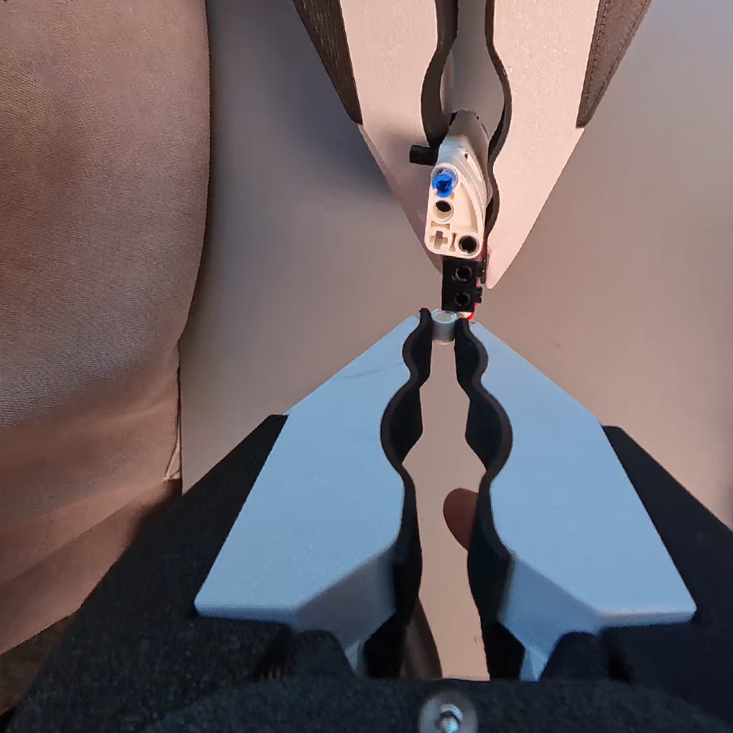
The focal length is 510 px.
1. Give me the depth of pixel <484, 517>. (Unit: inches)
2.9 inches
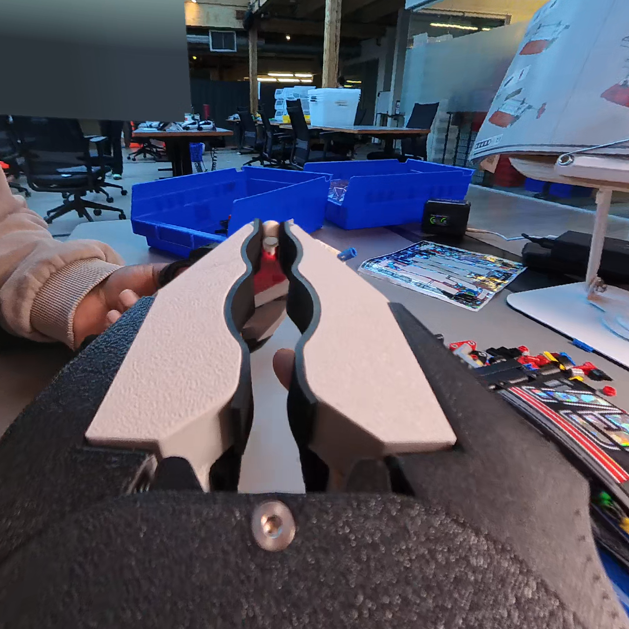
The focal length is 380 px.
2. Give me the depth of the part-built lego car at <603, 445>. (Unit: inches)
7.5 inches
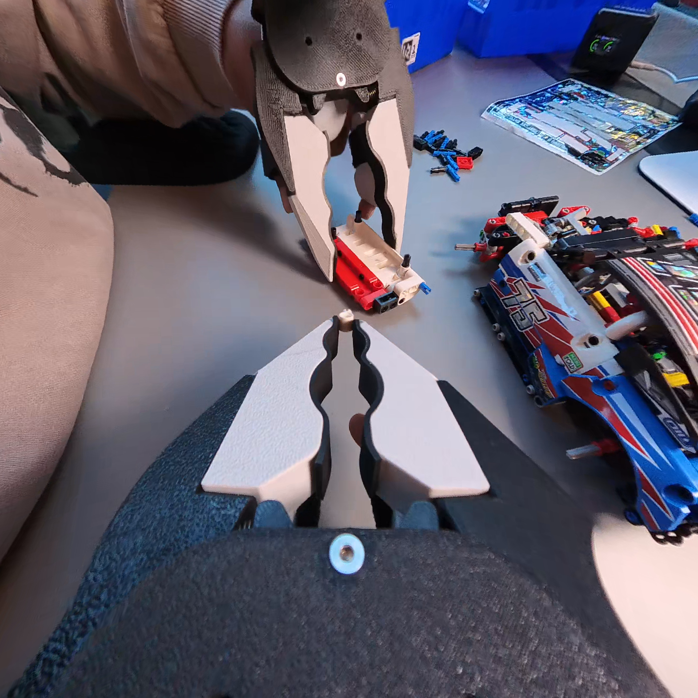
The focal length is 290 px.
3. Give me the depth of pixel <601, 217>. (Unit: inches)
10.6 inches
